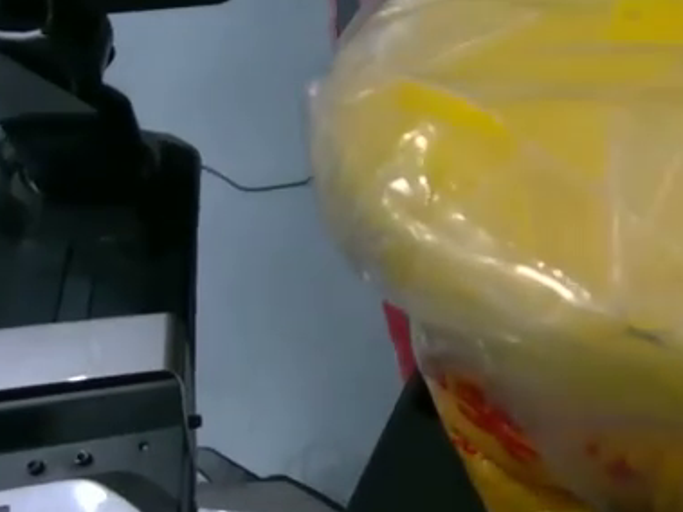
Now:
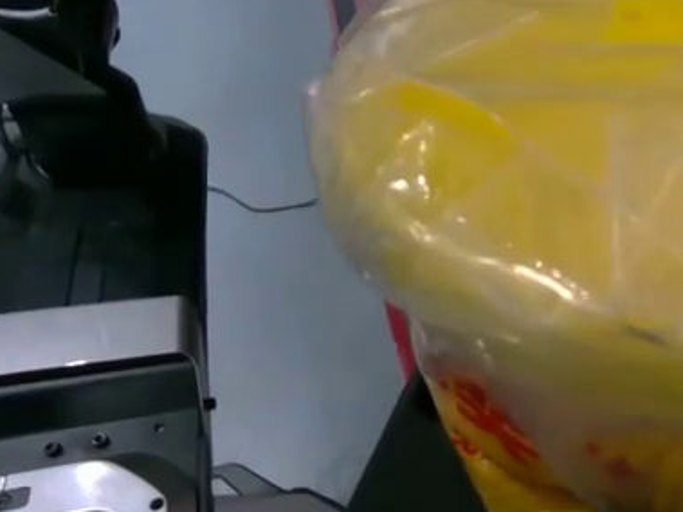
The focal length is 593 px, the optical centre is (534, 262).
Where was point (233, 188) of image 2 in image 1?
[222, 167]
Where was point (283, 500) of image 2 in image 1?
[261, 491]
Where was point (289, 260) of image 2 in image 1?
[280, 243]
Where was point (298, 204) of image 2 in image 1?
[292, 186]
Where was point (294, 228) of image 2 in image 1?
[287, 210]
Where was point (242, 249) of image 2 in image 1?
[231, 231]
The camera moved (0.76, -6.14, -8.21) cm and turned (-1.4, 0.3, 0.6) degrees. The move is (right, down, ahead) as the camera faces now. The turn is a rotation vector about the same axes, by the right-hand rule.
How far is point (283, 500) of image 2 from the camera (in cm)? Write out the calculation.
Match in image 1: (261, 491)
Lens distortion: small
Corrected for the turn = (261, 491) rotated by (1.4, -0.3, -0.6) degrees = (262, 478)
Disparity in y = 478 − 500 = -22 px
Pixels from centre = 478 − 262 = 216 px
Depth = (focal length × move down − pixels from centre × move ahead) ÷ disparity = (593 × (-6.14) − 216 × (-8.21)) ÷ (-22) = (-3641.02 − (-1773.36)) ÷ (-22) = -1867.66 ÷ (-22) = 84.9 cm
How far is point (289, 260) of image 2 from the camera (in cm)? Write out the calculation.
Match in image 1: (280, 243)
Lens distortion: small
Corrected for the turn = (280, 243) rotated by (1.4, -0.3, -0.6) degrees = (276, 231)
Disparity in y = 231 − 260 = -29 px
Pixels from centre = 231 − 262 = -31 px
Depth = (focal length × move down − pixels from centre × move ahead) ÷ disparity = (593 × (-6.14) − (-31) × (-8.21)) ÷ (-29) = (-3641.02 − 254.51) ÷ (-29) = -3895.53 ÷ (-29) = 134.3 cm
